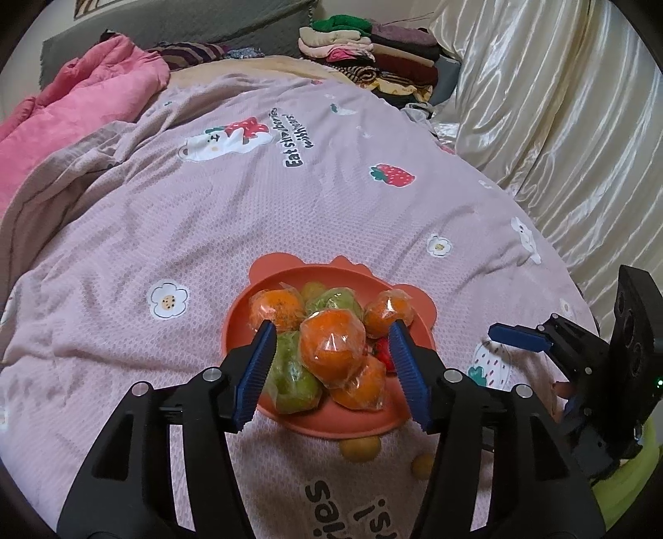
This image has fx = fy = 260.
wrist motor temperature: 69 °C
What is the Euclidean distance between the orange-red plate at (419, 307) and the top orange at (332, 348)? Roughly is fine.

11 cm

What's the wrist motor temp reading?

69 °C

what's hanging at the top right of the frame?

A shiny cream curtain

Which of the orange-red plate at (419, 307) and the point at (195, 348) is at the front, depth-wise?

Should be the point at (195, 348).

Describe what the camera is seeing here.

A gripper with blue fingertips is over a reddish-orange plate of plastic-wrapped fruit on a pink patterned bedspread, with a second gripper at the right and folded clothes and a shiny curtain behind.

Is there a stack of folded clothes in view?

Yes, at the back of the bed

